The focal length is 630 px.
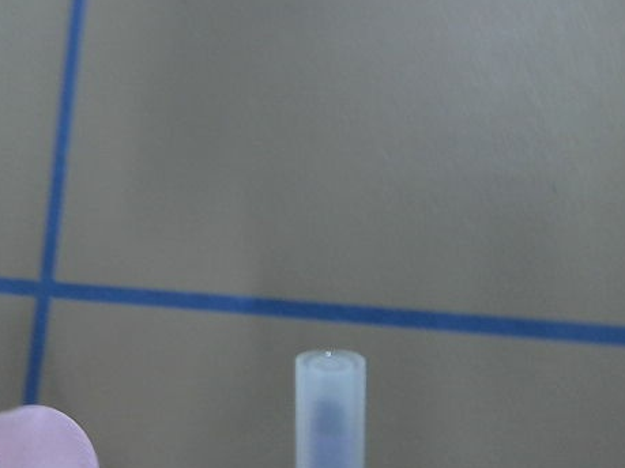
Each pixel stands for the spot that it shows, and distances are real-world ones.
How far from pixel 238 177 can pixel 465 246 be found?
0.14 metres

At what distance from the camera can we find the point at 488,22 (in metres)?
0.37

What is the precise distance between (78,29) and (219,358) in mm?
236

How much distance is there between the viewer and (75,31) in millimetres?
404

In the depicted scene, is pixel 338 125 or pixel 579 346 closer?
pixel 579 346

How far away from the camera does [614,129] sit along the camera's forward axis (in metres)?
0.35

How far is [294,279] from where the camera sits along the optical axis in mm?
360

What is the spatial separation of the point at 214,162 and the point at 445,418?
0.636ft

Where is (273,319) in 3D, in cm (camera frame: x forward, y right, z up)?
(35.8, -2.3, -4.8)

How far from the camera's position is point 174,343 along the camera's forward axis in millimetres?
364

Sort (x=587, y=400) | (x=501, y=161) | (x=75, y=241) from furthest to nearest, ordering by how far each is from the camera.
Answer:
(x=75, y=241) > (x=501, y=161) > (x=587, y=400)

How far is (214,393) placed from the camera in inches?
14.05

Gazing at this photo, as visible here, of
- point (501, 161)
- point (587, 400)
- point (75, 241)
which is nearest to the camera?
point (587, 400)

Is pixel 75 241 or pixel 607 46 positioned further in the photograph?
pixel 75 241

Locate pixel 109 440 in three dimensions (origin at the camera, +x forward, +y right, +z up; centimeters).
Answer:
(36.2, -11.7, -11.9)

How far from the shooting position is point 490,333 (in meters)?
0.34

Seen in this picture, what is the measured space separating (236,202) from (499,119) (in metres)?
0.16

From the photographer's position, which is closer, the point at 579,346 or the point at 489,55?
the point at 579,346

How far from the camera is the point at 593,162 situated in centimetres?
34.7

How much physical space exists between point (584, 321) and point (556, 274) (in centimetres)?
2.7

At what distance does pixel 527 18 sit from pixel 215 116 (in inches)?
7.52

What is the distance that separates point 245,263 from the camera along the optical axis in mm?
365

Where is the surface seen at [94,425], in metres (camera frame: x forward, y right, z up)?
(0.364, -0.126, -0.111)
